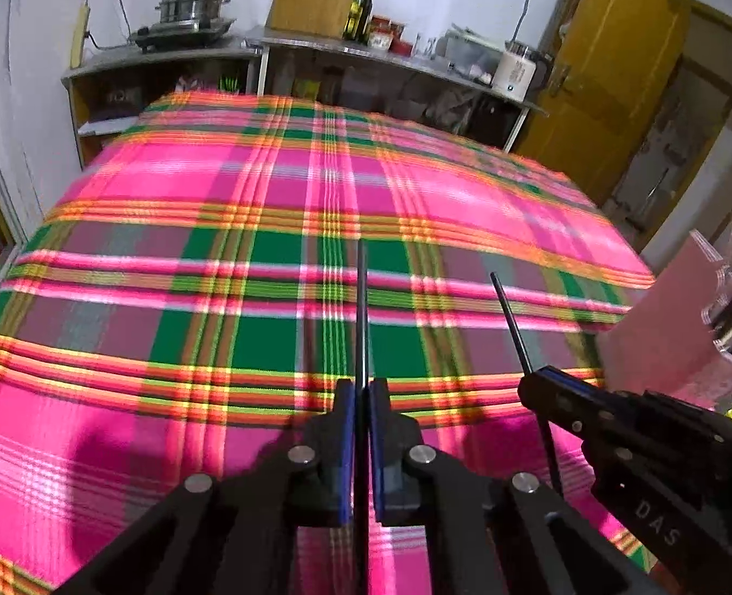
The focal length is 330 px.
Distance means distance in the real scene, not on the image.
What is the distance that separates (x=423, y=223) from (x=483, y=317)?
3.81 inches

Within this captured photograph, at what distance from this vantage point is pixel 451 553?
4.7 cm

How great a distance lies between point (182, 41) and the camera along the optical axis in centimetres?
69.5

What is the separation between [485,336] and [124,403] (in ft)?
0.730

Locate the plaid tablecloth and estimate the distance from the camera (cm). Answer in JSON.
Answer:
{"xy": [175, 266], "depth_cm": 19.0}

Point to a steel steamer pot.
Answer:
[194, 0]

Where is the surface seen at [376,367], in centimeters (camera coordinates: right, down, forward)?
(0.6, 3.9, 18.3)

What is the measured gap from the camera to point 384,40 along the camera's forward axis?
1.058 meters

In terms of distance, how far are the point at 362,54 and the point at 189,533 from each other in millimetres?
1165

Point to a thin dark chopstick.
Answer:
(363, 309)

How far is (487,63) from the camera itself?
1068 mm

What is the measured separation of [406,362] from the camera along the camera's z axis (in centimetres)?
19.0

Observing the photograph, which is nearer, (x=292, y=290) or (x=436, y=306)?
(x=292, y=290)

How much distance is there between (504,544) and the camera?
5.6cm

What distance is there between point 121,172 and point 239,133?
0.465 ft

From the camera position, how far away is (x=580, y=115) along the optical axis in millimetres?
1168

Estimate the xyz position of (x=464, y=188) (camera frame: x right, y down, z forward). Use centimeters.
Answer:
(10.9, -12.1, 34.6)

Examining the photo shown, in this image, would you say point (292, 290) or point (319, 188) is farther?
point (319, 188)

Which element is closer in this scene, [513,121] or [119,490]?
[119,490]

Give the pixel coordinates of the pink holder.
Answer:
[662, 331]

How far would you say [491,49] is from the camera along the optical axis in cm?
101.0
